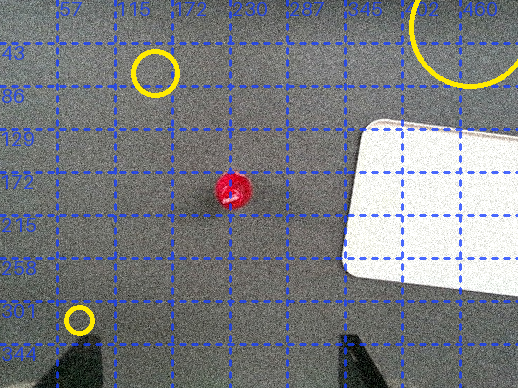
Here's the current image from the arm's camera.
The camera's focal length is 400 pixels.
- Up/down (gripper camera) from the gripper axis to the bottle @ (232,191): up
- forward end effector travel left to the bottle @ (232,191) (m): 0.343
